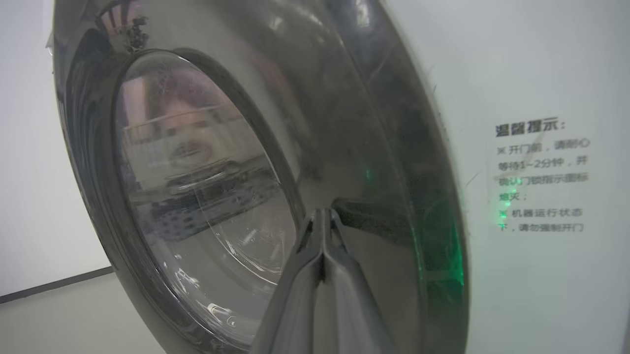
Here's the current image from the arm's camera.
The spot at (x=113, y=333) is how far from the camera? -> Approximately 76.1 centimetres.
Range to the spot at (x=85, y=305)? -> Approximately 89.9 centimetres.
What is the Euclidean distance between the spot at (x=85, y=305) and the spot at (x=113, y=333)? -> Approximately 26.7 centimetres.
